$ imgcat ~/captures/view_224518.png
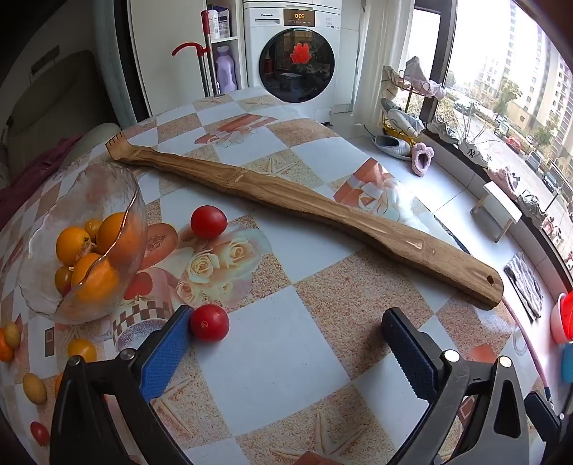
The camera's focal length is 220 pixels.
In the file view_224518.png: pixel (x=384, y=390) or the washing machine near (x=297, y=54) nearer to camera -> pixel (x=384, y=390)
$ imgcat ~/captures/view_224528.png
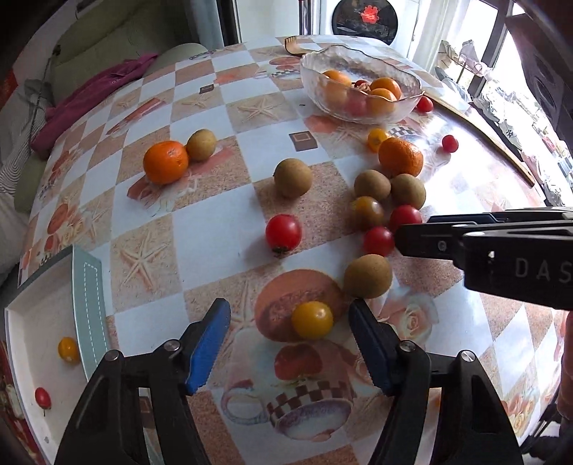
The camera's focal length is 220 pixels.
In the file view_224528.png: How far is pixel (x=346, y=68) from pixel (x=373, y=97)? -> about 119 mm
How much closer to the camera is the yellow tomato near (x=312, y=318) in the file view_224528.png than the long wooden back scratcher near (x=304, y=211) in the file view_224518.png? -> 40 mm
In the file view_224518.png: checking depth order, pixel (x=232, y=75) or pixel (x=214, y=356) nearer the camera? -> pixel (x=214, y=356)
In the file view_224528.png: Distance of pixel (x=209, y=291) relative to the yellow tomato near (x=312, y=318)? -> about 66 mm
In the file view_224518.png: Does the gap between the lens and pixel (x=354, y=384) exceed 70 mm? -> yep
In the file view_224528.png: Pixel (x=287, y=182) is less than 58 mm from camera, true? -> nope
